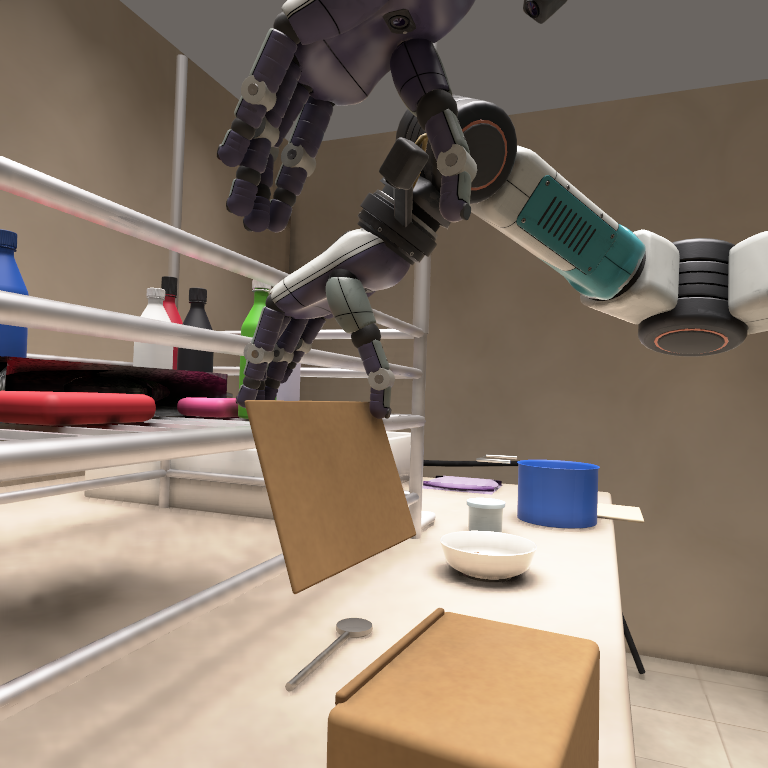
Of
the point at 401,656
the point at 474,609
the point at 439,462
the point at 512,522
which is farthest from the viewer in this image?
the point at 439,462

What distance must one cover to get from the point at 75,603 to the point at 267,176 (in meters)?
0.65

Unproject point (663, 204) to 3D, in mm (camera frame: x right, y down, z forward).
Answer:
(1120, -719, 2324)

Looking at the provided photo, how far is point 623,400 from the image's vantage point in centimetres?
235.3

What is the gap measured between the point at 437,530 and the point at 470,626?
2.697 feet

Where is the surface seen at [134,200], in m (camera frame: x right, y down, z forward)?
(-0.843, -0.620, 1.958)

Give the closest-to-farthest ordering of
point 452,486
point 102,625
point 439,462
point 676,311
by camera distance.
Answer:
point 676,311 < point 102,625 < point 452,486 < point 439,462

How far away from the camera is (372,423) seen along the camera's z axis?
0.43 metres

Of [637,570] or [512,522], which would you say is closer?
[512,522]

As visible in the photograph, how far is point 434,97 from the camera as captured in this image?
307 mm

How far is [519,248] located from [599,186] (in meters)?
0.40

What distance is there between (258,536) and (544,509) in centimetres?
60.9

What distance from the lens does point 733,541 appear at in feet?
7.22

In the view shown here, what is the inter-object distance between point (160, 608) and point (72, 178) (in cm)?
149.3

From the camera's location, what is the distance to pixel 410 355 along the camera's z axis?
2681 millimetres

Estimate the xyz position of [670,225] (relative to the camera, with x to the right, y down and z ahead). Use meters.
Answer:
(1.143, -0.632, 2.312)

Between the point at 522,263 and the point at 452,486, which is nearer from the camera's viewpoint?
the point at 452,486

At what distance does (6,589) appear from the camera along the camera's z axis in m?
0.78

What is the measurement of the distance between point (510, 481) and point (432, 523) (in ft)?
4.32

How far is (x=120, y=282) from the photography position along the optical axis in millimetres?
1909

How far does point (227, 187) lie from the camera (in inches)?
95.87

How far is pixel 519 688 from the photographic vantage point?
309mm

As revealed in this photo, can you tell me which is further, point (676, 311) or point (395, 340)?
point (395, 340)
